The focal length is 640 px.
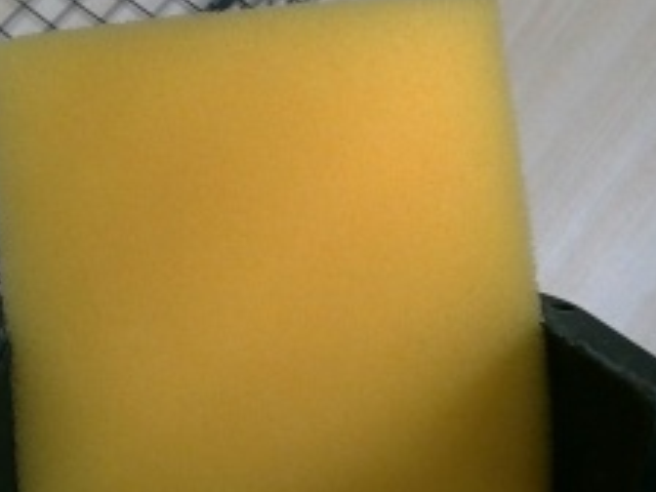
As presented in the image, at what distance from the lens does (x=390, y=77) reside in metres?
0.081

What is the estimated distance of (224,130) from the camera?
76 millimetres

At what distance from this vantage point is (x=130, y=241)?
0.074 m

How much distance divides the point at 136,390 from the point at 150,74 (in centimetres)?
3.8

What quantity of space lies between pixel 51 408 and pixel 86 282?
0.66 inches

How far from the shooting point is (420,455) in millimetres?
80

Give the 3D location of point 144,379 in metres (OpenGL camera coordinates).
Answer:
(-0.022, -0.016, -0.074)

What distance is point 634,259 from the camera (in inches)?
9.61

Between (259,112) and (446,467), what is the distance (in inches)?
1.94

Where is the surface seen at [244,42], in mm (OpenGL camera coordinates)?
(-10, 24, -77)

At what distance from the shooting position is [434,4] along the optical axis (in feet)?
0.273

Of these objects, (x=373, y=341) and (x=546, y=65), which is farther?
(x=546, y=65)

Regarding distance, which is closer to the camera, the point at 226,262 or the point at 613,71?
the point at 226,262

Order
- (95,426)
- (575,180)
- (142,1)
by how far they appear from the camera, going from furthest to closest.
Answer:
(575,180) → (142,1) → (95,426)

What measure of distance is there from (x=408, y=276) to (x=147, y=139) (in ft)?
0.117

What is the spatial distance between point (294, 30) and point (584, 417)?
0.059m

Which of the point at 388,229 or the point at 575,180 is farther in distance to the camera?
the point at 575,180

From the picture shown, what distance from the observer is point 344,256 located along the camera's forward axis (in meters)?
0.079

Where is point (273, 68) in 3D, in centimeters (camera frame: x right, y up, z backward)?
(-0.7, 2.1, -7.7)

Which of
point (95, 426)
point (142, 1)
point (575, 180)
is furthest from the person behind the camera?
point (575, 180)

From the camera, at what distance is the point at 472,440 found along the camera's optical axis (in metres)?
0.082

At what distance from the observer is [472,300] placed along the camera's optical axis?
83 mm
